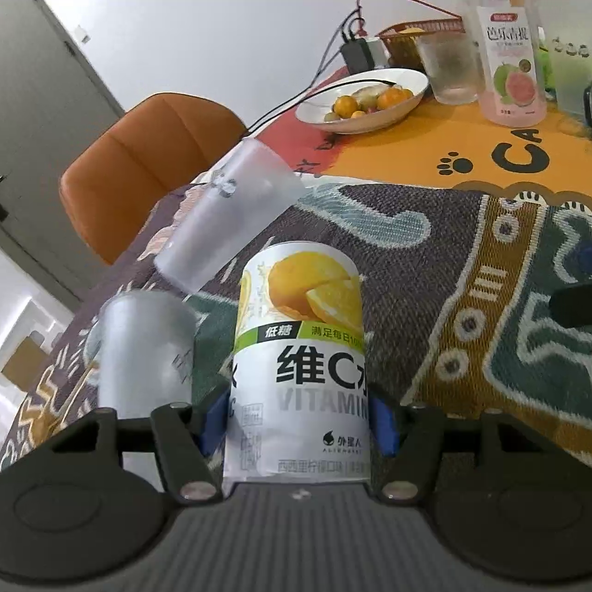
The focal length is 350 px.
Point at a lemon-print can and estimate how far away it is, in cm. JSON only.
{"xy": [299, 408], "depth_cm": 11.4}
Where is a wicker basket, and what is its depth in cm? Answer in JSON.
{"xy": [401, 47], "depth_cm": 47.2}
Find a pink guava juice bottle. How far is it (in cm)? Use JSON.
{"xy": [515, 53], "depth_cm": 23.2}
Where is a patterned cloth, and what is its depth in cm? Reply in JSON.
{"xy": [461, 271], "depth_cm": 22.4}
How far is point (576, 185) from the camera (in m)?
0.228
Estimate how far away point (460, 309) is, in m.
0.202
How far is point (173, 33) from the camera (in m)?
0.799
